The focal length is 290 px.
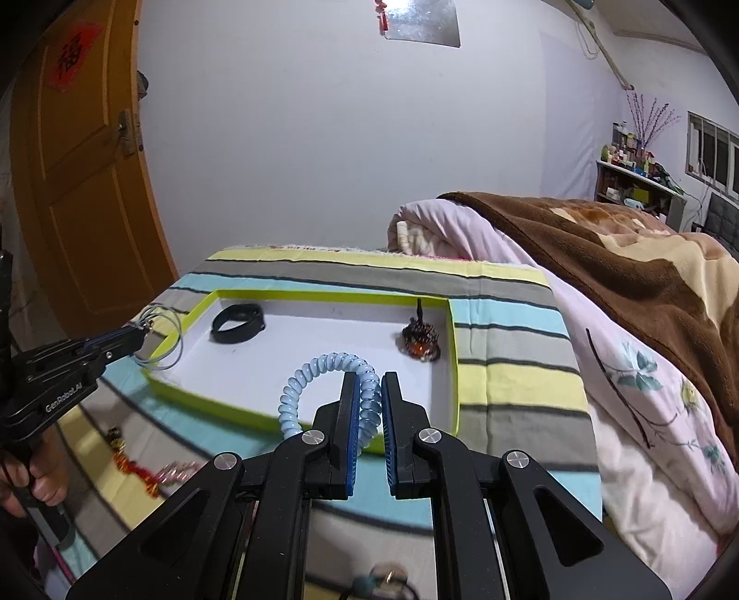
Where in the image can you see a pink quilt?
(637, 393)

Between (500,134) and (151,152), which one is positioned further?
(500,134)

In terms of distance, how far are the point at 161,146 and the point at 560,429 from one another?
60.57 inches

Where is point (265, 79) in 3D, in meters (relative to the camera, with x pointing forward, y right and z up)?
(0.850, -0.431, 0.975)

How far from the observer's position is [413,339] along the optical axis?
10.00 inches

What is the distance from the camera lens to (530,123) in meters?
1.18

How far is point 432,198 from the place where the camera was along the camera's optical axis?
1.34 meters

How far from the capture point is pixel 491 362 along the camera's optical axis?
0.24 m

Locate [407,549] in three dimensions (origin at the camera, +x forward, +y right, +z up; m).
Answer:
(0.123, 0.023, -0.142)

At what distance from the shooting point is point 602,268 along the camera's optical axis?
417 millimetres

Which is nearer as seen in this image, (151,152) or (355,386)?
(355,386)

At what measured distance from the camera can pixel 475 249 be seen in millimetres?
507

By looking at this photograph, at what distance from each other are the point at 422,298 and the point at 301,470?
0.757 feet

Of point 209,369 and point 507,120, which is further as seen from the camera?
point 507,120

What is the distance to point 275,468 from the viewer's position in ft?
0.20

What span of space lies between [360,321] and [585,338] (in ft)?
1.02

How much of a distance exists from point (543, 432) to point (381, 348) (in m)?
0.16

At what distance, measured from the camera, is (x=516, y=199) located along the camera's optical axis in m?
0.61
